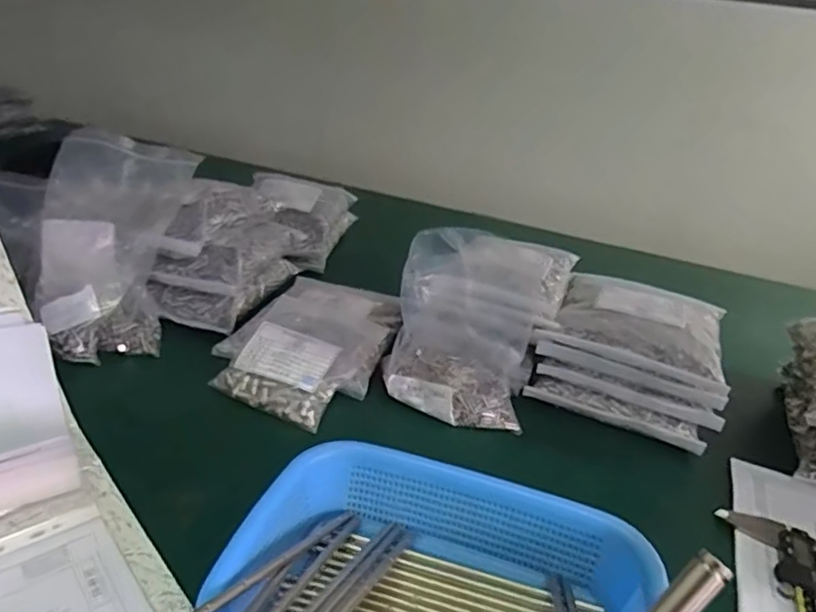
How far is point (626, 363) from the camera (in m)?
0.66
